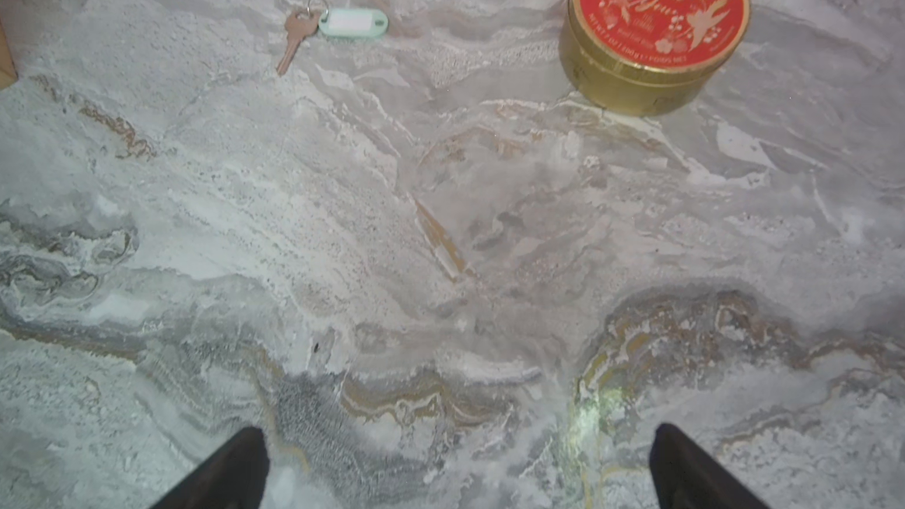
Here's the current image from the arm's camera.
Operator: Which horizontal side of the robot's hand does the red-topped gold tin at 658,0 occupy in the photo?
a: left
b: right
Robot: b
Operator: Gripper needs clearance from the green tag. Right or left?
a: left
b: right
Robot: b
